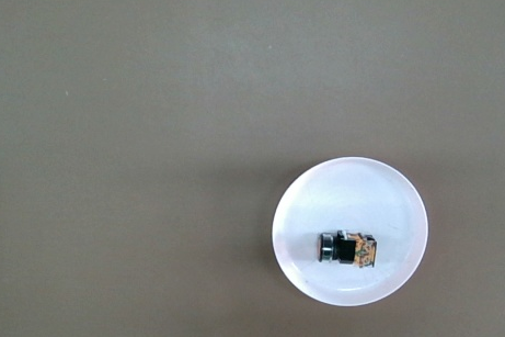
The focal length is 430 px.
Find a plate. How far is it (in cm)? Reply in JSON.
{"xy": [354, 195], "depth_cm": 51.2}
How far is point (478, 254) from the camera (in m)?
0.530
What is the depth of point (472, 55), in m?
0.473
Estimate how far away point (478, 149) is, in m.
0.498
